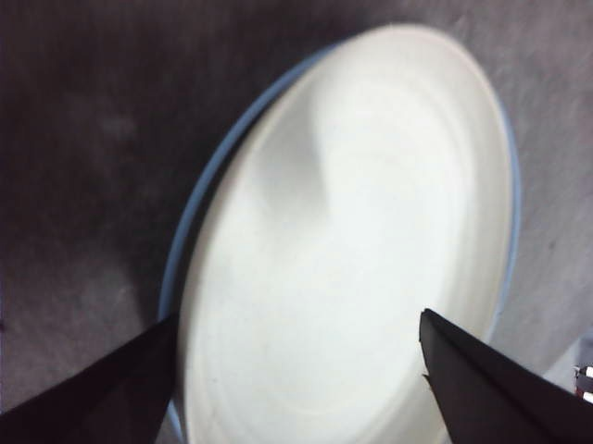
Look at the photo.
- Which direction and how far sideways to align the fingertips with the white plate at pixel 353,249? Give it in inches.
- 0.8 inches to the right
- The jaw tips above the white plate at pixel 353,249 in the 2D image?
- no
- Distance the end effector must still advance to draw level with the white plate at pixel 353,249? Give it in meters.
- 0.067 meters
